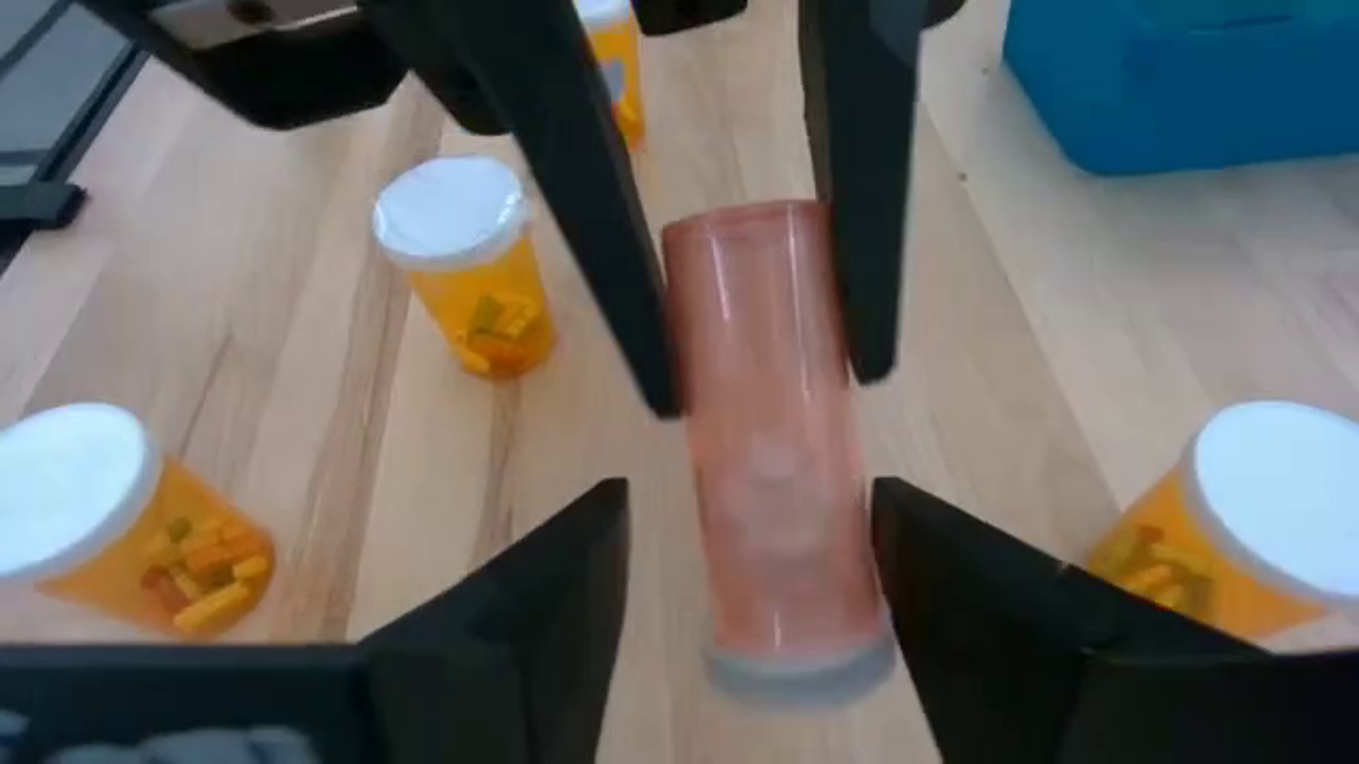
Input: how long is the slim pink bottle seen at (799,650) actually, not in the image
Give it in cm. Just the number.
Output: 6.2
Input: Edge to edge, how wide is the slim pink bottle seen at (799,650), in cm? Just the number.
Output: 2.0
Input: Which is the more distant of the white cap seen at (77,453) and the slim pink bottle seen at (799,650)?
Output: white cap
